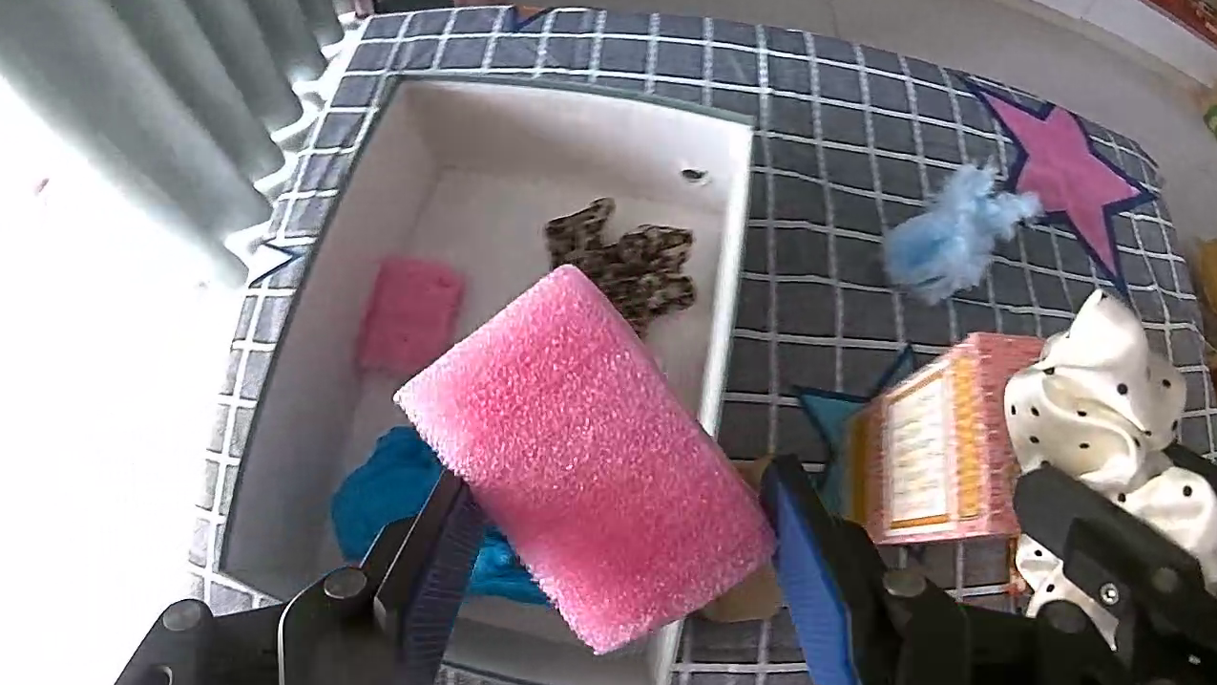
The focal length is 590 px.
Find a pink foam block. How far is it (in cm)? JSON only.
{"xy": [550, 409], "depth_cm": 10.2}
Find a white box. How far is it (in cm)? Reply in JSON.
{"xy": [459, 176], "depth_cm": 37.5}
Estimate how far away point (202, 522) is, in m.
0.288
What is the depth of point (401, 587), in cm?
7.3
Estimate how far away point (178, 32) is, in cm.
62.7
